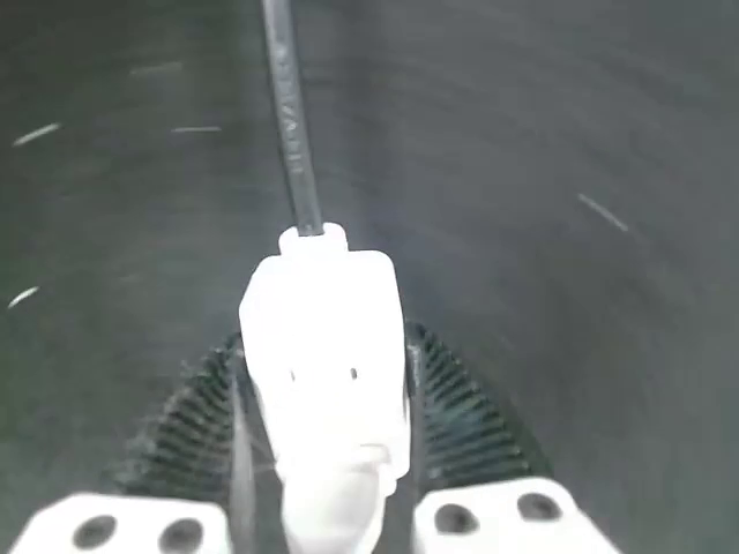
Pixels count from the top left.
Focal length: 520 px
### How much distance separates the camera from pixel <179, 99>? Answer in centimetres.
Around 12.1 cm.

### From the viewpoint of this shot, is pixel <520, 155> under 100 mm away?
No.

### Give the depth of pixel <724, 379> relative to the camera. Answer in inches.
Around 6.7 in.

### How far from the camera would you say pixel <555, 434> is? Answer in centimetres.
Around 16.9 cm.

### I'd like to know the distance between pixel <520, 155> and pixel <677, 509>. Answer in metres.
Around 0.145 m.

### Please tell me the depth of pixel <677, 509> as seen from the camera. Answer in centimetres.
Around 18.7 cm.

